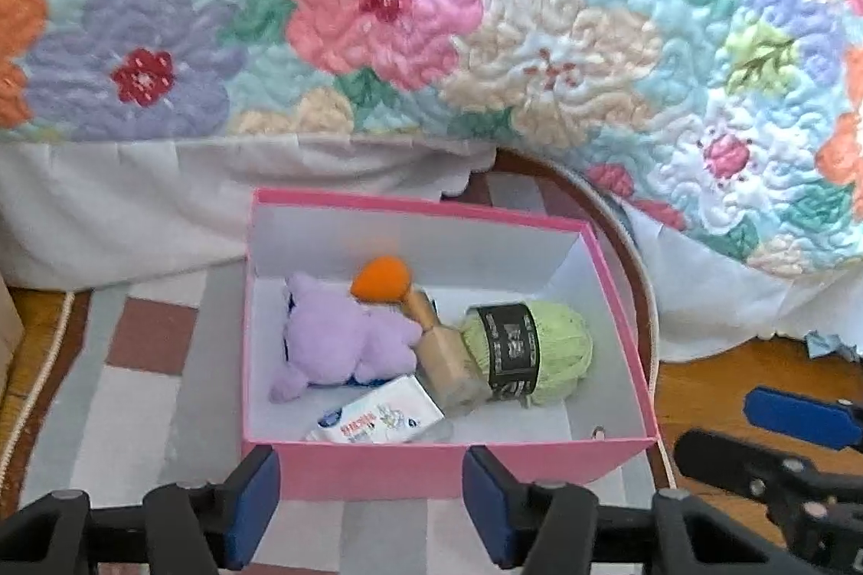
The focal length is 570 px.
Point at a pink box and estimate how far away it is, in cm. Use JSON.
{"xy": [468, 254], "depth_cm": 48.2}
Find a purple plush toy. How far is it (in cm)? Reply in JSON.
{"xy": [336, 338], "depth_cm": 41.4}
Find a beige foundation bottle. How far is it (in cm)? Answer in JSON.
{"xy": [456, 382], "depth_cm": 40.7}
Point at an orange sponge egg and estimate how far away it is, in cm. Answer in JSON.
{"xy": [383, 279], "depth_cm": 46.1}
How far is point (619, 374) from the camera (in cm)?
40.4
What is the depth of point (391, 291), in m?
0.463
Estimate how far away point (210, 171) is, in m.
0.432
